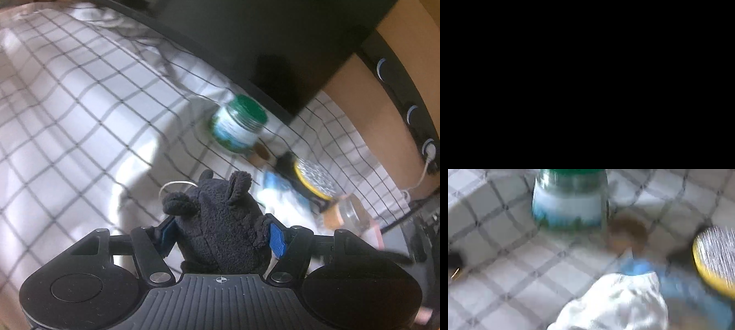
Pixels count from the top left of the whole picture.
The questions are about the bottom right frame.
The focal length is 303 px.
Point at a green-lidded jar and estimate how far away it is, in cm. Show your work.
Pixel: (570, 193)
Edge pixels: (534, 188), (608, 191)
Span in the image = √((608 − 534)² + (191 − 188)²) = 74 px
Actual span ≈ 7.5 cm
Depth = focal length × actual span ÷ span in the image = 303 × 7.5 ÷ 74 = 30.7 cm
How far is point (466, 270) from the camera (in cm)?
29.1
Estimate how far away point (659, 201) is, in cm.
34.4
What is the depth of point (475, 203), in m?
0.316
